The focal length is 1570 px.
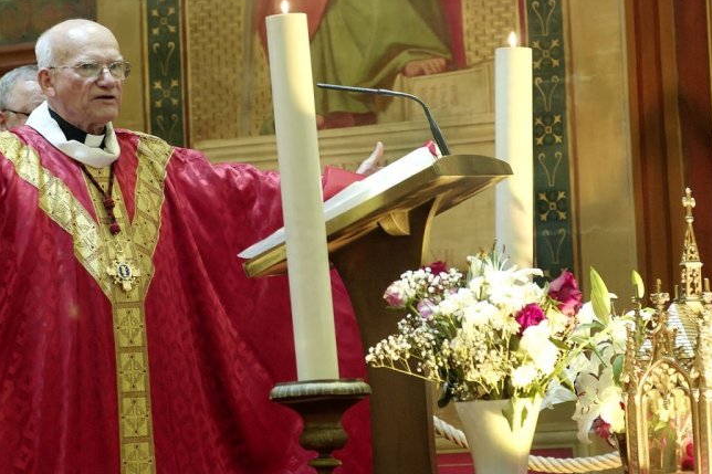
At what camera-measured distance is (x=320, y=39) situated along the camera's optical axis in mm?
5668

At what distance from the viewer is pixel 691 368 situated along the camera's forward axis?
8.85ft

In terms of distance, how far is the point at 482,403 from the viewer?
271 centimetres

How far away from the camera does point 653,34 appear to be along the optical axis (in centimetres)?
563

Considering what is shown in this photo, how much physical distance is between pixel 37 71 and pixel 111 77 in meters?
0.47

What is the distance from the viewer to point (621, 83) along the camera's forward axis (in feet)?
17.5

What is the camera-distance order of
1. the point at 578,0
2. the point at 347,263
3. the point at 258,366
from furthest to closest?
the point at 578,0 → the point at 258,366 → the point at 347,263

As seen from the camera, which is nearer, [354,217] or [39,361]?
[354,217]

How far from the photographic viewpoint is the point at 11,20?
7.03 m

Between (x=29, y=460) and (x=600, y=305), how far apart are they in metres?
1.41

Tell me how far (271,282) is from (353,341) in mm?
259

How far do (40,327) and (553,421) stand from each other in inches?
86.1

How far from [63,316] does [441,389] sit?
44.8 inches

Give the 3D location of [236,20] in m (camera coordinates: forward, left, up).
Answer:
(5.76, 0.44, 0.79)

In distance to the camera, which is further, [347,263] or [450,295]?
[347,263]

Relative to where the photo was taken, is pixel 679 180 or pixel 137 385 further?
pixel 679 180

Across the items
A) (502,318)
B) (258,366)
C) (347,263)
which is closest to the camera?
(502,318)

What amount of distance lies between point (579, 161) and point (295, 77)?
2.71 metres

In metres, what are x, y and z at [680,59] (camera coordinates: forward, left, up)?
(5.76, -1.18, 0.65)

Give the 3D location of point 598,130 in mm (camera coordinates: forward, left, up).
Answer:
(5333, -819, 358)

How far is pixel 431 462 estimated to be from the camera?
10.3 ft

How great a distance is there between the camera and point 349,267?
3256 mm

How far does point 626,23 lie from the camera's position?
5.38m
